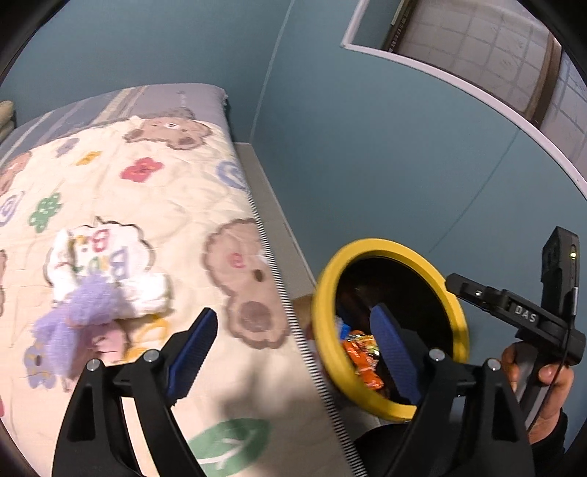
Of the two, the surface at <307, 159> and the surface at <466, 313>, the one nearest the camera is the surface at <466, 313>.
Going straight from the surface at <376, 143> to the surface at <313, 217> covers 41 cm.
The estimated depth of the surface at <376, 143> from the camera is 55 cm.
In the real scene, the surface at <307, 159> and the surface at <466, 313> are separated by 80 cm, point to point.
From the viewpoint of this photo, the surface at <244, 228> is 32 cm away.
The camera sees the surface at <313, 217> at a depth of 90 cm.
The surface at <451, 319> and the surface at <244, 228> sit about 37 cm from each other.
